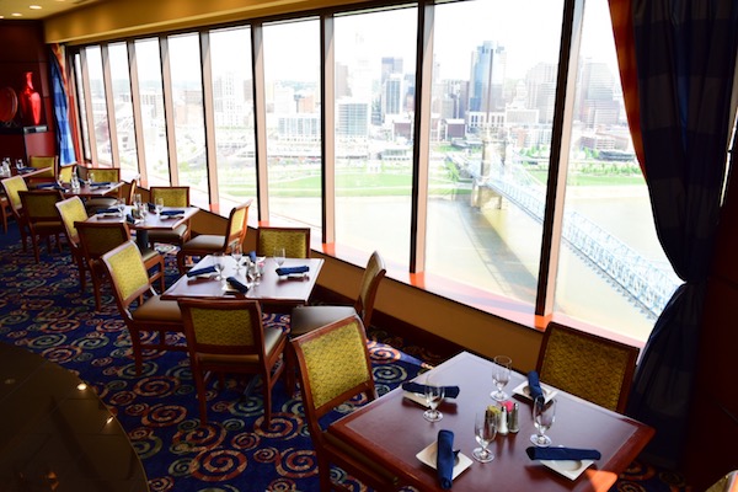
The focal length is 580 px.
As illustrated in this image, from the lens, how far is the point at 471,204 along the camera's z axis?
16.0 feet

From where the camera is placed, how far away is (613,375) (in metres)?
2.85

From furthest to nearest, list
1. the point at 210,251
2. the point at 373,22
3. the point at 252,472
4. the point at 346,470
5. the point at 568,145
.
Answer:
1. the point at 210,251
2. the point at 373,22
3. the point at 568,145
4. the point at 252,472
5. the point at 346,470

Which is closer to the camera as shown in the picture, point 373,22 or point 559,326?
point 559,326

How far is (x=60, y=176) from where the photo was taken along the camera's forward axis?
8.75 meters

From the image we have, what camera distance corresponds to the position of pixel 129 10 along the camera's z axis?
307 inches

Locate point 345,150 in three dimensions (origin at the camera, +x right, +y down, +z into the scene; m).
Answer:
(-0.25, -0.98, 5.93)

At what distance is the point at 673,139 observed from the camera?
3088 millimetres

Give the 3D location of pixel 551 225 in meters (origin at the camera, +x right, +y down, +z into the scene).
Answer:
(1.29, -0.14, 4.09)

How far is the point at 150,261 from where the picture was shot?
5816 mm

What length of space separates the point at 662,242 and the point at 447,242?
2.14 meters

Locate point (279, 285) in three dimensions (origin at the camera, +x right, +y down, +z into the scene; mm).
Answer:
(-644, 289, 4172)

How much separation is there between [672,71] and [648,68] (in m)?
0.12

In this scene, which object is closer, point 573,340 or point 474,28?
point 573,340

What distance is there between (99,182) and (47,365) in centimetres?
598

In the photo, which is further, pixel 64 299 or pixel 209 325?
pixel 64 299

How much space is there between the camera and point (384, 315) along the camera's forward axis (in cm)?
530

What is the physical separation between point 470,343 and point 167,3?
214 inches

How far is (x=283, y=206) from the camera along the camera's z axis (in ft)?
22.9

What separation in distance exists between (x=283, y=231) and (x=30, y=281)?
11.3 feet

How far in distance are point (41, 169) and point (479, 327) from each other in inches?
319

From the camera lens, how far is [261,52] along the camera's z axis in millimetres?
6562

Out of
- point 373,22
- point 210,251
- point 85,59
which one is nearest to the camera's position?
point 373,22
